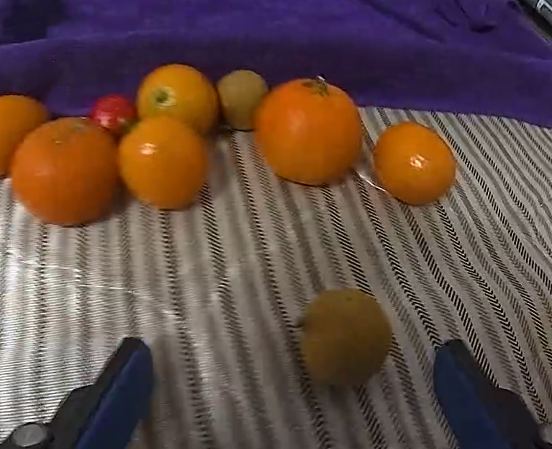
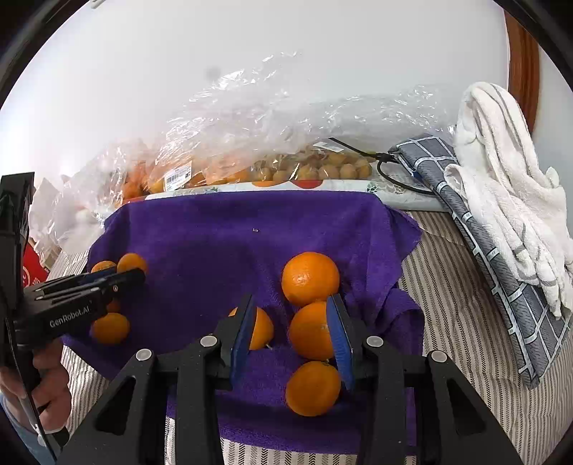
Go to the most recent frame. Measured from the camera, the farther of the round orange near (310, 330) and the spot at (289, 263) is the spot at (289, 263).
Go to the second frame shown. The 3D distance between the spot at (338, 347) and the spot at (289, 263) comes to 3.0 inches.
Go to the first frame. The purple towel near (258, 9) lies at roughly 10.0 inches from the camera.
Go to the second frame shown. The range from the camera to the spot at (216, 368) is 2.6 inches.
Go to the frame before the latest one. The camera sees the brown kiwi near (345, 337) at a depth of 4.6 inches.
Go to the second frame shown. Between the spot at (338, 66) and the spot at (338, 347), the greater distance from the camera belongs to the spot at (338, 66).
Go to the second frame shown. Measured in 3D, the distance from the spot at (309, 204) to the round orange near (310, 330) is 4.8 inches.
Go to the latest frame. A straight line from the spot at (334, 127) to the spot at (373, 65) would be 4.9 inches long.
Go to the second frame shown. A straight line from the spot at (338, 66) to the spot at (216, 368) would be 12.7 inches long.
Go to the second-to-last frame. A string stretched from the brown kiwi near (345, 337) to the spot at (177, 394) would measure 2.0 inches.
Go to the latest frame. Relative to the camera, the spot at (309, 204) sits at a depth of 8.2 inches.
